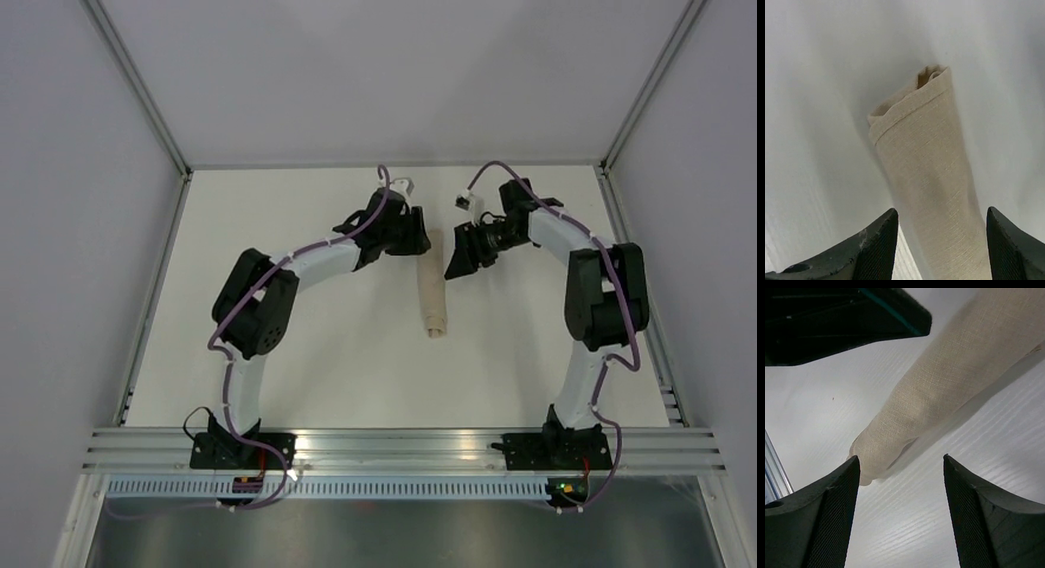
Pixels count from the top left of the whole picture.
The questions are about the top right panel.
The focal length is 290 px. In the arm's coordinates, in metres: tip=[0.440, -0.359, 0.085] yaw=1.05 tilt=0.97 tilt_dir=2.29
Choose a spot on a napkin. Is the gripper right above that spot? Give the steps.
Napkin: pixel (924, 167)
Where the gripper would land: (909, 205)
Error right in the picture ≈ 0.006 m
Error up in the picture ≈ 0.024 m
Picture right, in the arm's axes = (cos(yaw), sin(yaw)) = (cos(1.05), sin(1.05)) = (0.498, 0.867)
Picture up, in the arm's axes = (-sin(yaw), cos(yaw)) = (-0.867, 0.498)
Move = error right × picture right + error up × picture up = 0.006 × (0.498, 0.867) + 0.024 × (-0.867, 0.498) = (-0.018, 0.017) m
Target = tip + move = (0.440, -0.359) + (-0.018, 0.017) = (0.422, -0.342) m
Distance to move = √((-0.018)² + 0.017²) = 0.025 m
Lined up (within 0.02 m)? 0.025 ≥ 0.02, so no
